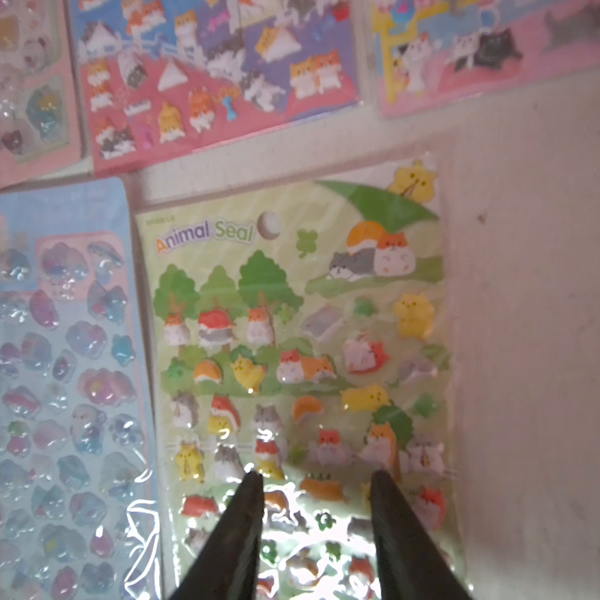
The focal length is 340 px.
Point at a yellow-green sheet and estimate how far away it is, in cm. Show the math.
Position in the image: (302, 338)
Edge pixels: (154, 400), (451, 371)
Size in the image = sqrt((451 - 154)**2 + (400 - 371)**2) = 298 px
Real size ~ 10.0 cm
Depth = focal length * real size / size in the image = 340 * 10.0 / 298 = 11.4 cm
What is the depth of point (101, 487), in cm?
13.0
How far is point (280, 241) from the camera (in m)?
0.105
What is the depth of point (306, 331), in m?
0.104
